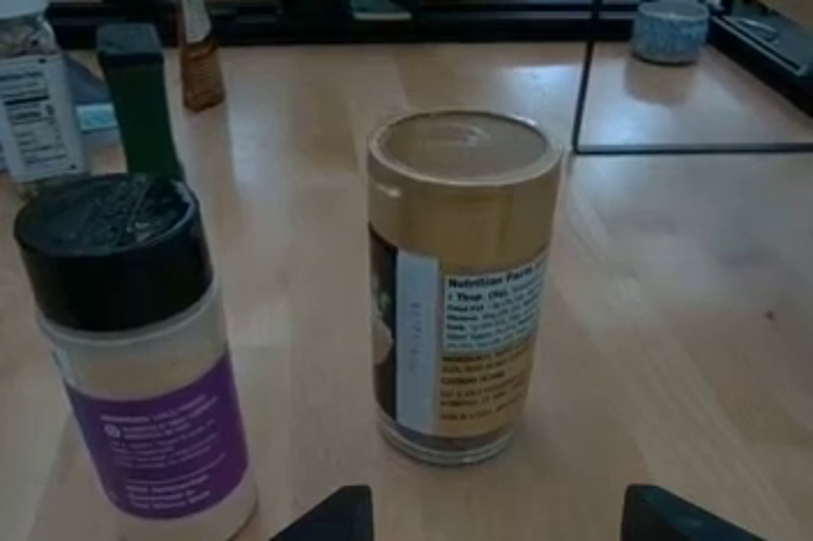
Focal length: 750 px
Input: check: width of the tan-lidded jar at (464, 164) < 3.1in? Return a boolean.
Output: true
